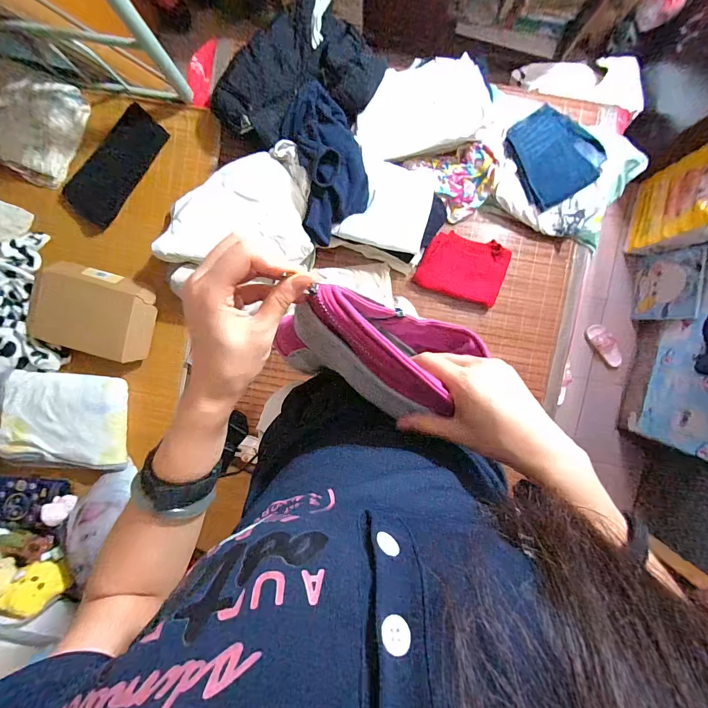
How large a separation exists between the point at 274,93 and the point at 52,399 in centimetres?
137.0

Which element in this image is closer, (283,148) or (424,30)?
(283,148)

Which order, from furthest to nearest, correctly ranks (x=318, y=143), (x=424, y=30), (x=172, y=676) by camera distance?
(x=424, y=30), (x=318, y=143), (x=172, y=676)

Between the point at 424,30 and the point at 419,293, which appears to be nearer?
the point at 419,293

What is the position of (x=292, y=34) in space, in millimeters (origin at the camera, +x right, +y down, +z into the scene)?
(-196, -1016, 1134)

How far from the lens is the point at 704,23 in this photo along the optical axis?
127.6cm

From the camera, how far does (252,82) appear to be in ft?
3.772

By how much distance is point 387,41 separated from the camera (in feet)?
5.541

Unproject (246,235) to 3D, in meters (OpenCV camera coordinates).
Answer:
(-0.360, -0.396, 1.195)

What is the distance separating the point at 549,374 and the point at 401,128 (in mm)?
1029

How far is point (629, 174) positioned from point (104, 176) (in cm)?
191.2

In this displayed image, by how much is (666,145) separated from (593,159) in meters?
0.606

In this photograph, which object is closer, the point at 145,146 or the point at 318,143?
the point at 318,143

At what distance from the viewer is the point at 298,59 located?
1.142 m

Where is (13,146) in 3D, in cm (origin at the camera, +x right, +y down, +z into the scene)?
(-116.9, -71.4, 122.4)

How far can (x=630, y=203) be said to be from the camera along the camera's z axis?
5.492 feet

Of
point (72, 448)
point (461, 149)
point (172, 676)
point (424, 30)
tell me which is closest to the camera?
point (172, 676)

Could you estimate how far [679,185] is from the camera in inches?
56.19

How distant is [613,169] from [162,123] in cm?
157.2

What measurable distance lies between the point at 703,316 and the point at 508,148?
103.5cm

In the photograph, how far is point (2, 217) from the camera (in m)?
1.259

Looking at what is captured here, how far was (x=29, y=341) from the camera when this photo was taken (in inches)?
52.19

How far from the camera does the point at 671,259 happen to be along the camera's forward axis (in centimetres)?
153.7
